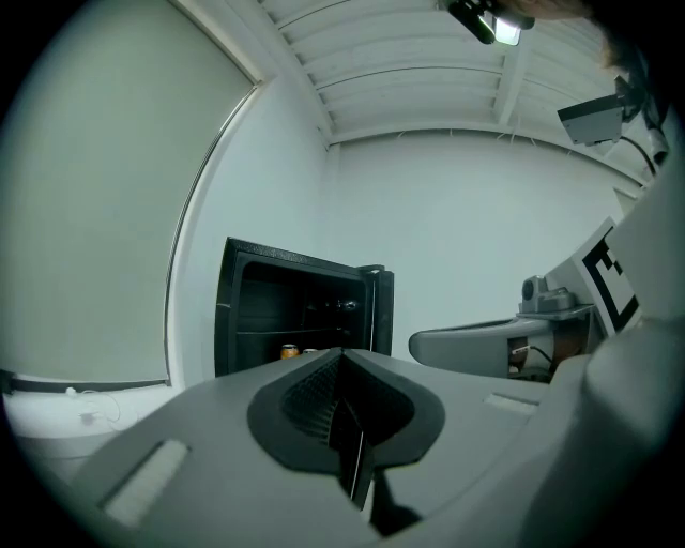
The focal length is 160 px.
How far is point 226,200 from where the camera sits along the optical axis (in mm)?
649

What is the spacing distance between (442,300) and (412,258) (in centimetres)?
39.9

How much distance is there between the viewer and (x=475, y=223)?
1084mm

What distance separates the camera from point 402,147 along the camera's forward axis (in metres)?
1.413

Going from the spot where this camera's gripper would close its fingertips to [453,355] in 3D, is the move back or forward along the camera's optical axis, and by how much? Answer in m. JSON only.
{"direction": "back", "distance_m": 0.021}

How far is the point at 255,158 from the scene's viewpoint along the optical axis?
0.776 m

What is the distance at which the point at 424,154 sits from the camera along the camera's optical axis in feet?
4.341

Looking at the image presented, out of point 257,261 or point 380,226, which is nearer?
point 257,261

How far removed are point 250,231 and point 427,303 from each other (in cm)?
128.1

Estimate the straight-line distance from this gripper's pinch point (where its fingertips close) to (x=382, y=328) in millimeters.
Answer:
325

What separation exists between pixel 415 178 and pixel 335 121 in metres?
1.192

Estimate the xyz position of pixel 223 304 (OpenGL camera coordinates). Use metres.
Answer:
(-0.183, -0.052, -0.211)

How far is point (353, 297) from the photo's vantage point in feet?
1.495

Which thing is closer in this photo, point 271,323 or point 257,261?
point 257,261

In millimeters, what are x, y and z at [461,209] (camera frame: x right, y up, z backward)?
(1003, 518, -1139)

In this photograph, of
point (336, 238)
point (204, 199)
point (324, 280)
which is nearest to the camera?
point (324, 280)

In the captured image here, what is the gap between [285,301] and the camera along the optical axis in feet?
1.952

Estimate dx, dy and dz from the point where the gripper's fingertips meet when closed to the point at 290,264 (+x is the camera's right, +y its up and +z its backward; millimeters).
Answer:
(-107, 64, -187)

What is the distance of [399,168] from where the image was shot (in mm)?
1382

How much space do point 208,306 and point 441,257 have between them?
4.908 feet

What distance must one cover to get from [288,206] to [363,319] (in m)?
0.993

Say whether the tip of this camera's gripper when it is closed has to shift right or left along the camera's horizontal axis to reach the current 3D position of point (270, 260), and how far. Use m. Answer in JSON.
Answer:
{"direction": "left", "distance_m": 0.137}

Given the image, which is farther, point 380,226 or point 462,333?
point 380,226

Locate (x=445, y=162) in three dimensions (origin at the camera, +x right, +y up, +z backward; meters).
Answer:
(0.997, 1.055, -1.241)

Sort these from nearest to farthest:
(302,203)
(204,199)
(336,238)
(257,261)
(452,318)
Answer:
(257,261) → (204,199) → (452,318) → (302,203) → (336,238)

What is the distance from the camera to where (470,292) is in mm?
1034

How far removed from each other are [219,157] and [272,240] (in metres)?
0.549
